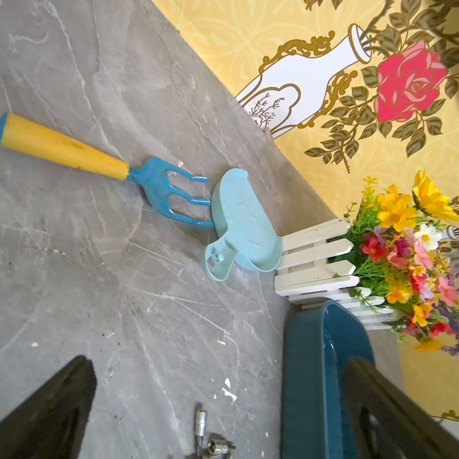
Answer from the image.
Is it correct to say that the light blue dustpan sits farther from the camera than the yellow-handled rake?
yes
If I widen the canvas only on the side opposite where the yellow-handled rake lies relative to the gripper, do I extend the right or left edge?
right
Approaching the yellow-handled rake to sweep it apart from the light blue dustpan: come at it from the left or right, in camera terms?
right
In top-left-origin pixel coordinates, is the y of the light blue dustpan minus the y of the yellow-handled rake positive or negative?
positive
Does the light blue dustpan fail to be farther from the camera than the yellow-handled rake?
no
